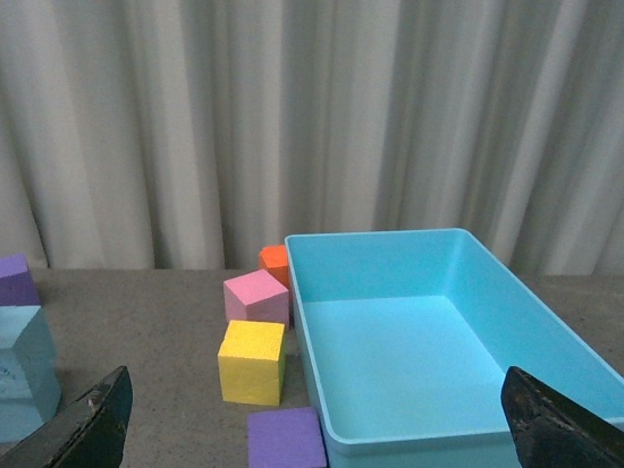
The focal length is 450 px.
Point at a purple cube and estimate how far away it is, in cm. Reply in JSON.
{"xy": [286, 452], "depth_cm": 34.1}
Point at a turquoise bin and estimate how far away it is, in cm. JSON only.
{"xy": [414, 322], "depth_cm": 58.5}
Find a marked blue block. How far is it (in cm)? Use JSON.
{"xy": [1, 354], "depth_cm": 37.4}
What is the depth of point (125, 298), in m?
0.643
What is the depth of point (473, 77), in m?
0.571
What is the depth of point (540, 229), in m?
0.704
